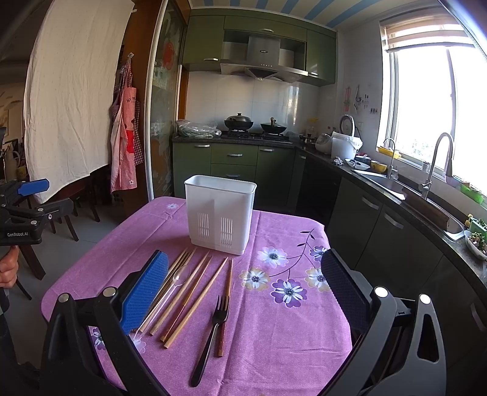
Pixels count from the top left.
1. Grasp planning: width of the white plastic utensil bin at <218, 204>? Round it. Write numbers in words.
Fourteen centimetres
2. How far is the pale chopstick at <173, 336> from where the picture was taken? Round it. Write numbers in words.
Twenty-two centimetres
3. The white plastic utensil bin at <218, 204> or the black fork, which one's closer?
The black fork
